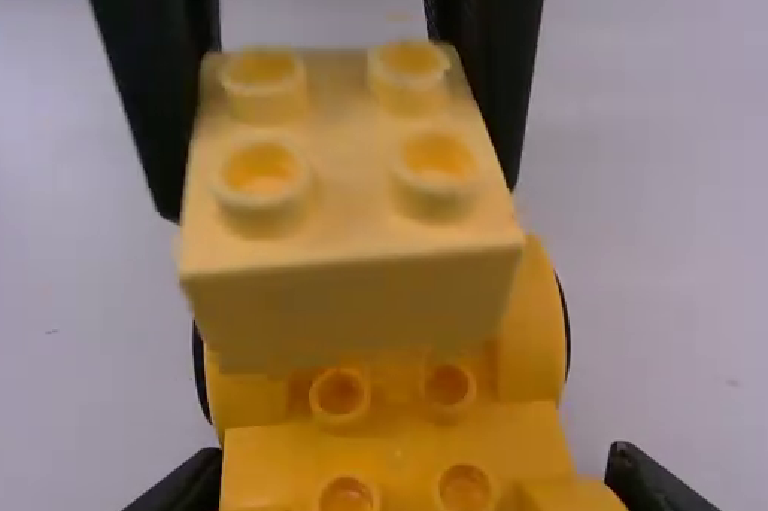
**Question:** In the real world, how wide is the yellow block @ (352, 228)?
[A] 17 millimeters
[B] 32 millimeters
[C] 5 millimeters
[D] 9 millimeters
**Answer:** [B] 32 millimeters

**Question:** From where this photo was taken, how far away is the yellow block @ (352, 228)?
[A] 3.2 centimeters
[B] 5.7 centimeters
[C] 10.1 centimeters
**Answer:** [B] 5.7 centimeters

